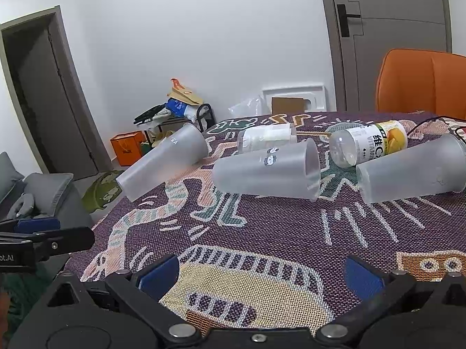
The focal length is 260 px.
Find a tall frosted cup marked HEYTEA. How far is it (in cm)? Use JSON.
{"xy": [285, 171], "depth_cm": 32.9}
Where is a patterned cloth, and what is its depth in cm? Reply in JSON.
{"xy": [262, 261], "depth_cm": 29.0}
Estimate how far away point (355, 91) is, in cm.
162.3
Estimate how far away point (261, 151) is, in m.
0.36
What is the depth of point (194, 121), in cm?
186.0
